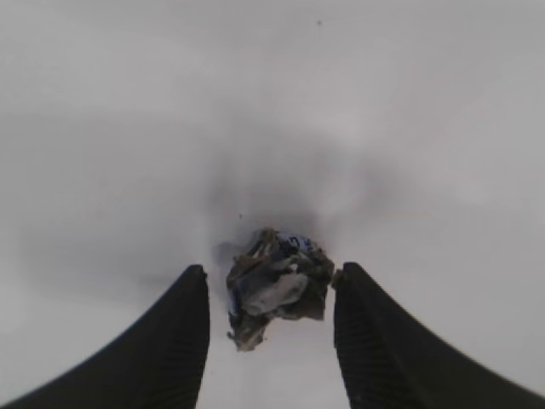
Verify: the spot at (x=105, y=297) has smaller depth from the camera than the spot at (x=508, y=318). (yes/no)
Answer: yes
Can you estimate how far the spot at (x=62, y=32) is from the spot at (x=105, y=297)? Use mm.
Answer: 78
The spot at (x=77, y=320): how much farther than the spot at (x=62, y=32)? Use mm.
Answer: 27
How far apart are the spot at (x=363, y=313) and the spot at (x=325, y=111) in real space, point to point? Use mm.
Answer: 57
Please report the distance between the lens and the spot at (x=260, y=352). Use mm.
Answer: 145
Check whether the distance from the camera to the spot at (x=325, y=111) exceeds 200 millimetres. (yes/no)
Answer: no
